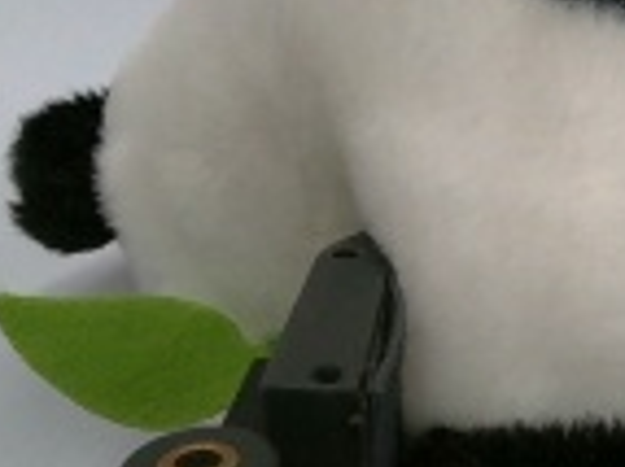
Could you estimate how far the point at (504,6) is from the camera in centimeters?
about 9.9 centimeters
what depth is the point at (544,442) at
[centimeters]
about 8.0 centimeters
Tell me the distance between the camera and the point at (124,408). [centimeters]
about 13.6 centimeters
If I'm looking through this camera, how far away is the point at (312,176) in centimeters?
about 10.5 centimeters
